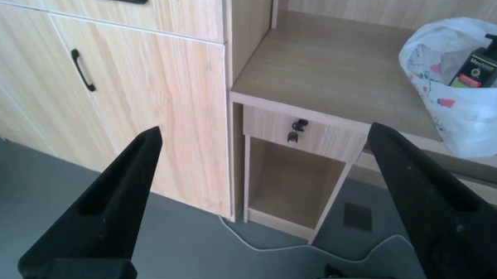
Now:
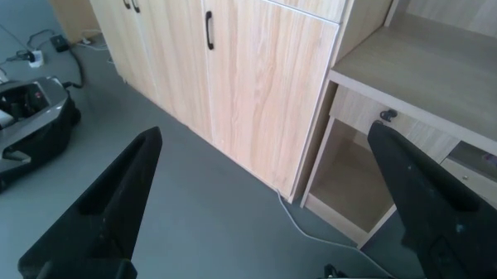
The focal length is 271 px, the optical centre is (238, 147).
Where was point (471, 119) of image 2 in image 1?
[372, 113]
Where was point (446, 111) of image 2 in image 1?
[350, 110]
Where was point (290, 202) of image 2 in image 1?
[233, 221]
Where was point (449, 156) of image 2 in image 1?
[363, 151]
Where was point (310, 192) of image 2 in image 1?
[249, 207]
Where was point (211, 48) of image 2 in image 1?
[92, 89]
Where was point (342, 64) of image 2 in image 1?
[240, 81]
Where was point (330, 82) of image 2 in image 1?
[234, 103]
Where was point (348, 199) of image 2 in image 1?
[287, 201]
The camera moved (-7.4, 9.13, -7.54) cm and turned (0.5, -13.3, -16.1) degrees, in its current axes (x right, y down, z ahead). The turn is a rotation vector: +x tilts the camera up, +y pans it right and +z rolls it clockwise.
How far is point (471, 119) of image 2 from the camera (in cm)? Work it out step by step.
In image 1: (372, 113)
Lens distortion: small
With the camera's turn undone = (372, 113) rotated by (-0.5, 13.3, 16.1) degrees = (466, 165)
Disparity in y = 165 - 119 = 46 px
Pixels from centre = 165 - 147 = 18 px
Depth = (focal length * move down - pixels from centre * move ahead) / disparity = (271 * 9.13 - 18 * (-7.54)) / 46 = (2474.23 - (-135.72)) / 46 = 2609.95 / 46 = 56.7 cm
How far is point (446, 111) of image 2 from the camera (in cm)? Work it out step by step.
In image 1: (350, 110)
Lens distortion: small
With the camera's turn undone = (350, 110) rotated by (-0.5, 13.3, 16.1) degrees = (439, 154)
Disparity in y = 154 - 111 = 43 px
Pixels from centre = 154 - 147 = 7 px
Depth = (focal length * move down - pixels from centre * move ahead) / disparity = (271 * 9.13 - 7 * (-7.54)) / 43 = (2474.23 - (-52.78)) / 43 = 2527.01 / 43 = 58.8 cm
